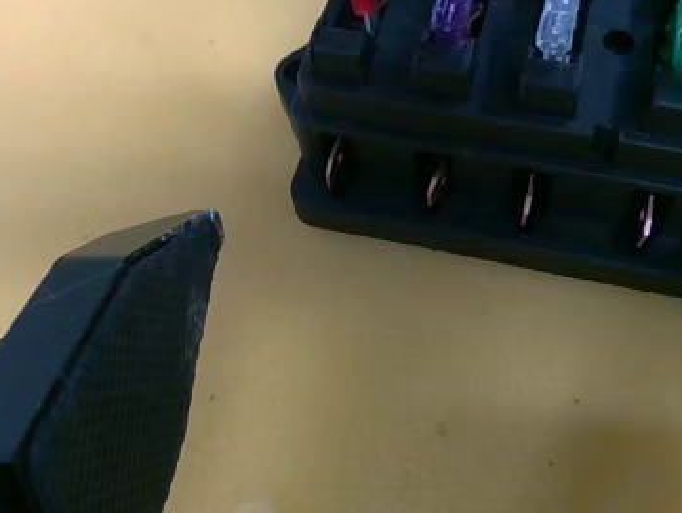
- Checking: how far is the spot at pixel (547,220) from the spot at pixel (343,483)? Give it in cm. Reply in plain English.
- That's roughly 5.0 cm.
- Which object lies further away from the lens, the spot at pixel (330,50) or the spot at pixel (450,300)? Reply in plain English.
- The spot at pixel (450,300), I'd say.
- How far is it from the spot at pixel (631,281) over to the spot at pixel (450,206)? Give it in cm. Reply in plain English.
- Roughly 3.1 cm in a straight line.
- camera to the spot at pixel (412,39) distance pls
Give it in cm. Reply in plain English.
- Estimated at 10.9 cm.
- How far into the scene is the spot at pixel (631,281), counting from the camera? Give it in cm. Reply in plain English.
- Depth: 11.5 cm.
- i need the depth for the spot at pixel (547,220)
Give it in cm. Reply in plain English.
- Estimated at 11.6 cm.
